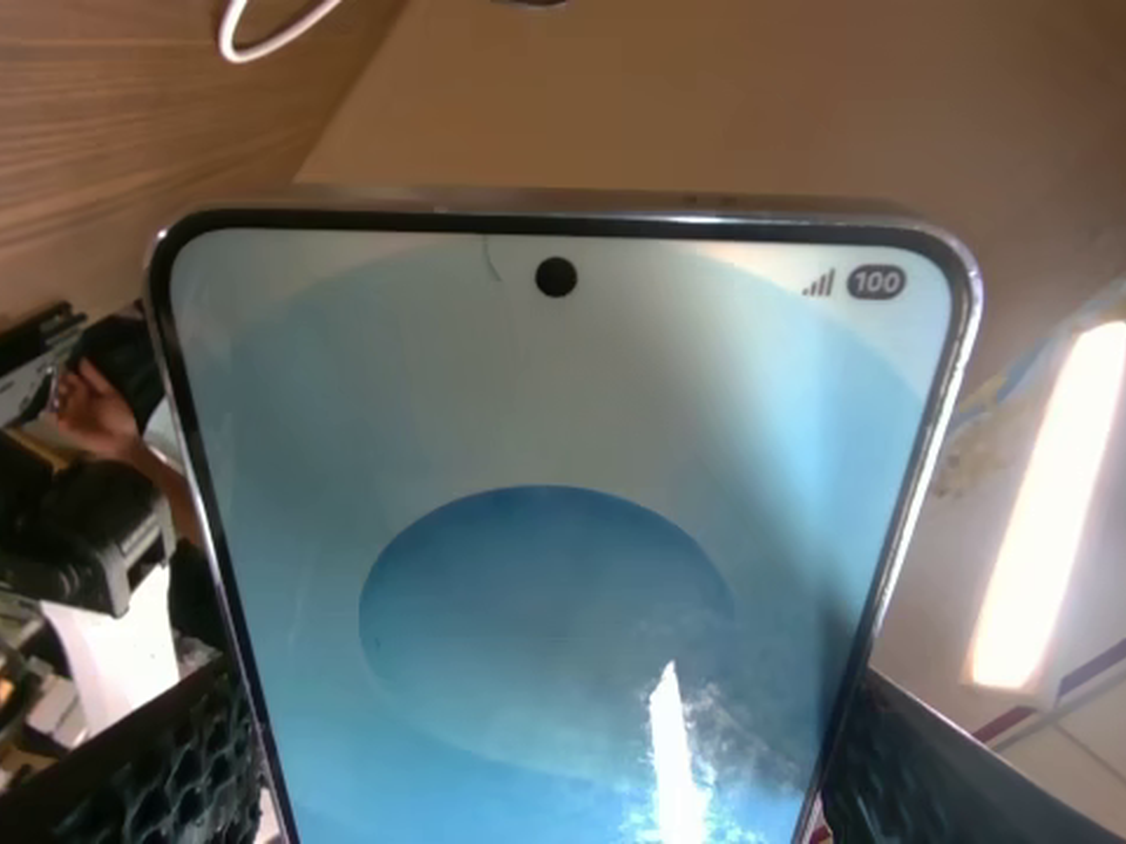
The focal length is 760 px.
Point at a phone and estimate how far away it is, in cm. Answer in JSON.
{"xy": [564, 409], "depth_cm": 6.8}
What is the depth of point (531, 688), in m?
0.08
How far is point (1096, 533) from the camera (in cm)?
206.6
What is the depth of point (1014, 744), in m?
2.27
